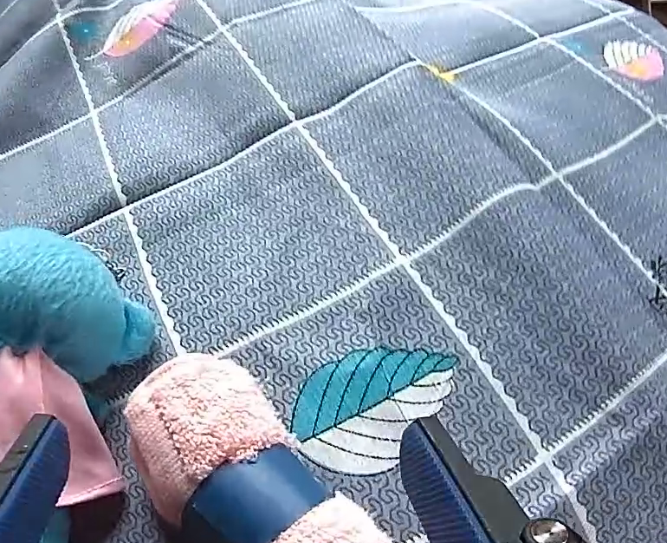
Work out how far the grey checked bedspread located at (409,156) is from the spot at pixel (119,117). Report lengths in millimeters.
183 millimeters

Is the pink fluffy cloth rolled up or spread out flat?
It is rolled up, with a dark blue band around it.

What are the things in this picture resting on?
A grey patterned fabric cover

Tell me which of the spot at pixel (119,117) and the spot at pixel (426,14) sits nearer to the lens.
the spot at pixel (119,117)

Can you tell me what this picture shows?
A gripper's two jaws reach toward a rolled pink towel with a dark blue band, beside a teal plush toy in pink fabric, on a grey cover with white lines and leaf designs.

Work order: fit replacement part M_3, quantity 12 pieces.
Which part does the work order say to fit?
Part M_3

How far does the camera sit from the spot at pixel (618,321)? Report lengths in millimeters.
213 millimeters

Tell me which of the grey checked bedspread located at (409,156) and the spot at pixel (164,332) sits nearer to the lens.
the spot at pixel (164,332)

